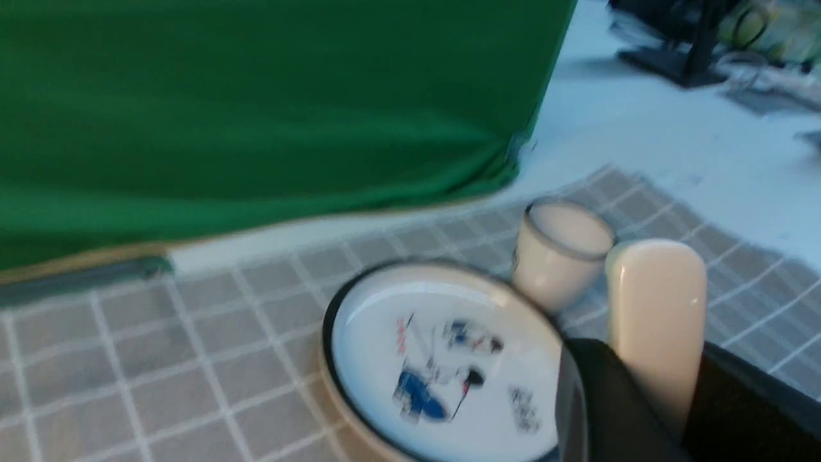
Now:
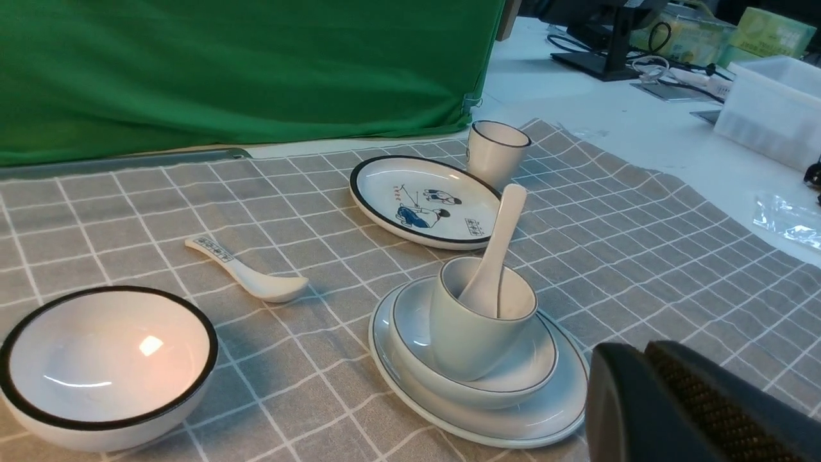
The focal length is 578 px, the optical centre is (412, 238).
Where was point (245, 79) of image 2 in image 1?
[160, 152]
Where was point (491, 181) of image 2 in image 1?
[551, 302]
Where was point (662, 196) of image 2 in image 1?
[788, 299]
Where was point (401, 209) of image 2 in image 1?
[404, 378]
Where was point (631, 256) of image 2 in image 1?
hidden
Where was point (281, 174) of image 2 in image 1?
[215, 308]
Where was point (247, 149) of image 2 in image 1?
[173, 252]
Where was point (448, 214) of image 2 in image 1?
[481, 379]
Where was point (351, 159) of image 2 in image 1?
[338, 260]
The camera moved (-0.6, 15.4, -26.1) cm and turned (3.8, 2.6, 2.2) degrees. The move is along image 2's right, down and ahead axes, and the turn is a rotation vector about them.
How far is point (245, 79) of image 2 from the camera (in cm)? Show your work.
In image 1: (160, 152)
Lens distortion: small
With the camera's turn undone = (160, 152) rotated by (-3.8, -2.6, -2.2) degrees = (128, 200)
Parallax in y = 200 - 79 = 121 px
Pixels from centre = 200 - 238 = -38 px
Depth = (focal length * move down - pixels from centre * move ahead) / parallax = (578 * 15.4 - (-38) * (-26.1)) / 121 = (8901.2 - 991.8) / 121 = 7909.4 / 121 = 65.4 cm
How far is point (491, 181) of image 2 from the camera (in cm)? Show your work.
In image 1: (551, 302)
Lens distortion: small
With the camera's turn undone = (551, 302) rotated by (-3.8, -2.6, -2.2) degrees = (528, 335)
Parallax in y = 335 - 181 = 154 px
Pixels from centre = 335 - 238 = 97 px
Depth = (focal length * move down - pixels from centre * move ahead) / parallax = (578 * 15.4 - 97 * (-26.1)) / 154 = (8901.2 - (-2531.7)) / 154 = 11432.9 / 154 = 74.2 cm
